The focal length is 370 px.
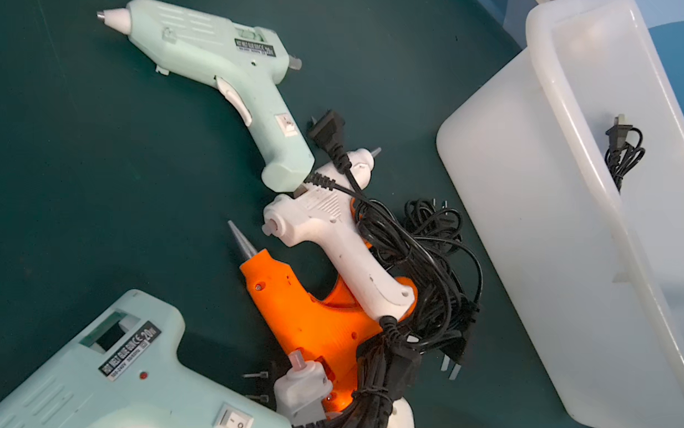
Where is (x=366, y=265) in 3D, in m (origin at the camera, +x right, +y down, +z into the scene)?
(0.014, 0.030, 0.222)

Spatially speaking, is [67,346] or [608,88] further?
[608,88]

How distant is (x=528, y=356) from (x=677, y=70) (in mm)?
465

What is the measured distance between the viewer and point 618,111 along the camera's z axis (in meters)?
0.479

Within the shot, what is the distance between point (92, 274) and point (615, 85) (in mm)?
556

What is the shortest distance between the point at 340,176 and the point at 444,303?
10.6 cm

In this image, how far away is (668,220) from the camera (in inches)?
19.25

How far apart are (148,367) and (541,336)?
0.352 meters

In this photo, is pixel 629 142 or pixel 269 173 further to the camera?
pixel 629 142

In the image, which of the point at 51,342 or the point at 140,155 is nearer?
the point at 51,342

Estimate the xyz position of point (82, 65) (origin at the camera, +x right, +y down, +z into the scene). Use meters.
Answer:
(-0.141, -0.074, 0.201)

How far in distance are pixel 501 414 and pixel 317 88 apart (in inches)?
11.99

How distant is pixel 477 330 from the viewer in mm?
338

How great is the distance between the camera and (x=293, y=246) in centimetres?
24.7

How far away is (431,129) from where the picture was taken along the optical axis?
37.2 cm

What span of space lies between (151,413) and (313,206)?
13.5 cm

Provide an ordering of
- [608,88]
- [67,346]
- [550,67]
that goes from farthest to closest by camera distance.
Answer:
[608,88]
[550,67]
[67,346]

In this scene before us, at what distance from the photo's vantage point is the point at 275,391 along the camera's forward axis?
18.9 cm

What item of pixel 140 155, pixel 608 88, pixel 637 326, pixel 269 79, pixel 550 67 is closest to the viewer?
pixel 140 155

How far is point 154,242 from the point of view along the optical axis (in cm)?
19.8

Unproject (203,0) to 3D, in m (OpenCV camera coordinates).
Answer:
(-0.094, -0.132, 0.258)

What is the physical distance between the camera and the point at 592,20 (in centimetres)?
44.7

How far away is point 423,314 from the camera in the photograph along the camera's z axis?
0.252 meters
